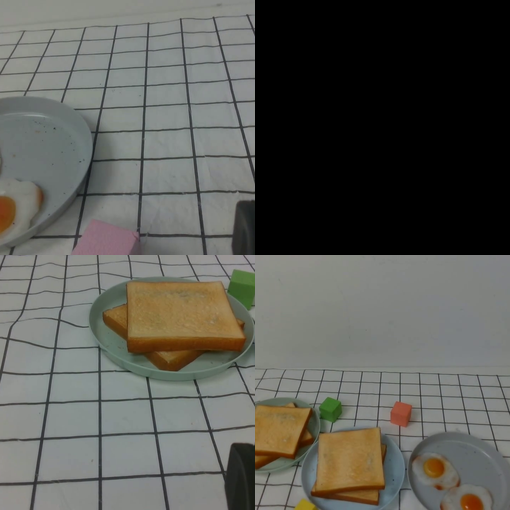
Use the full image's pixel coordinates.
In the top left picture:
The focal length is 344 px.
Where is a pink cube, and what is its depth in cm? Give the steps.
Location: (106, 251)
Endpoints: (75, 246), (141, 246)
Apparent size = 141 − 75 = 66 px
Real size ≈ 4.3 cm
Distance = focal length × real size ÷ apparent size = 344 × 4.3 ÷ 66 = 22.4 cm
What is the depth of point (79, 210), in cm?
28.1
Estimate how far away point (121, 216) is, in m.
0.273
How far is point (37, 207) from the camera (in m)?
0.280
